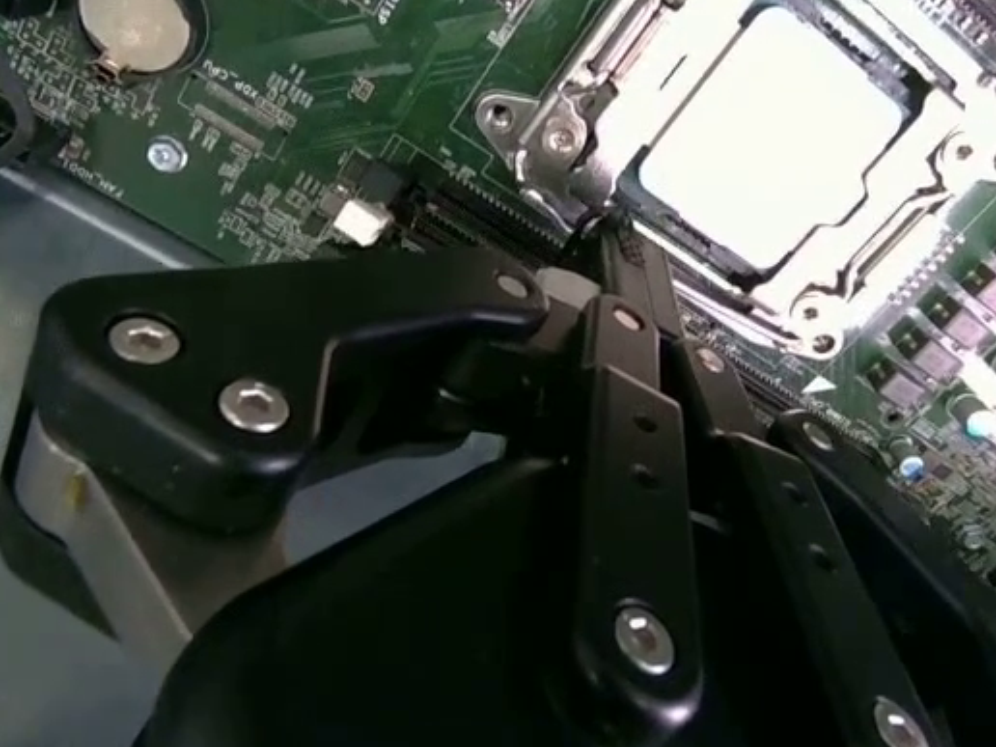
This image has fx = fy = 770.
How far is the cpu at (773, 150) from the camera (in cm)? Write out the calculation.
Real size ≈ 4.5 cm
Endpoints: (705, 235), (849, 58)
Apparent size = √((849 - 705)² + (235 - 58)²) = 228 px
Depth = focal length × real size / apparent size = 770 × 4.5 / 228 = 15.2 cm
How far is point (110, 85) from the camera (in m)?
0.15
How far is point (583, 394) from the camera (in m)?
0.10
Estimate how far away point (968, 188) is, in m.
0.17
